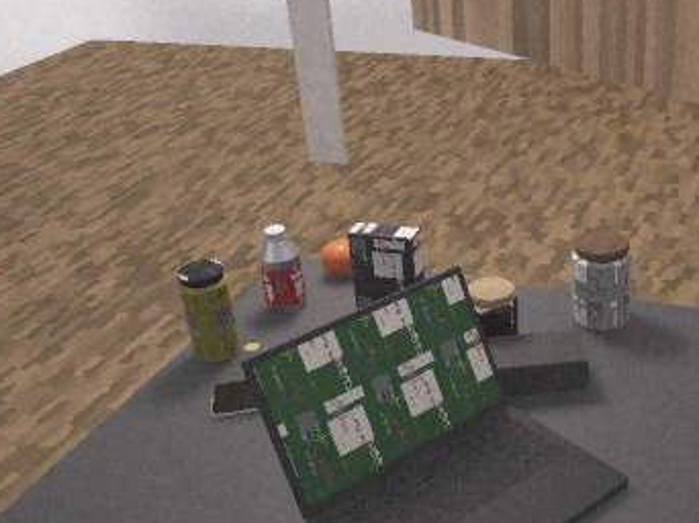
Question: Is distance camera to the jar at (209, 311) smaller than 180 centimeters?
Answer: Yes.

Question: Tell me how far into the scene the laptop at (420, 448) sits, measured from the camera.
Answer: I'd estimate 112 centimeters.

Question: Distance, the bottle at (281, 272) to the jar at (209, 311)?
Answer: The distance is about 15 centimeters.

